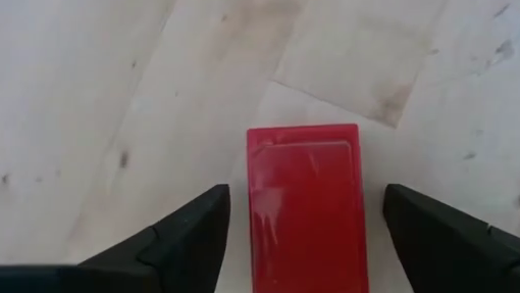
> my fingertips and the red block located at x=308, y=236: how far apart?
1.0in
